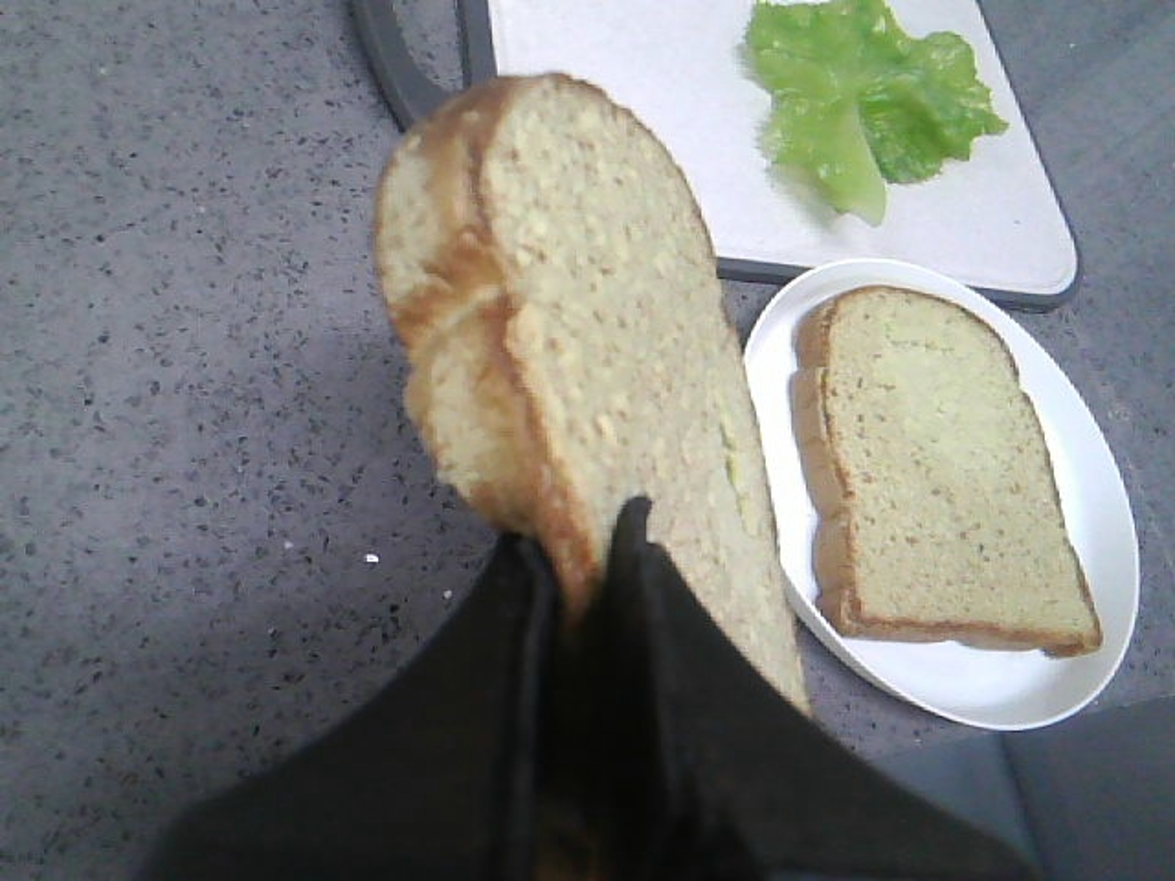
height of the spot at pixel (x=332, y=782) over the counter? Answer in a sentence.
Its height is 7.4 inches.
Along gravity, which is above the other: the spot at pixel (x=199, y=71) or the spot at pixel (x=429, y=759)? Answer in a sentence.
It's the spot at pixel (x=429, y=759).
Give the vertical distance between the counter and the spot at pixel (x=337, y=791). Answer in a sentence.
Its height is 7.4 inches.
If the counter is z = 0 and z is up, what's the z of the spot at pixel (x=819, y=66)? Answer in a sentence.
Its height is 0.8 inches.
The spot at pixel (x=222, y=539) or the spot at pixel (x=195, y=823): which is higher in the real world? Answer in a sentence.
It's the spot at pixel (x=195, y=823).
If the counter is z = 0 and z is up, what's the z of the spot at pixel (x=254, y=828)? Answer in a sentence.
Its height is 7.6 inches.
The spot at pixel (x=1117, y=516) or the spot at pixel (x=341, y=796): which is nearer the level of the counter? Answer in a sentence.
It's the spot at pixel (x=1117, y=516).
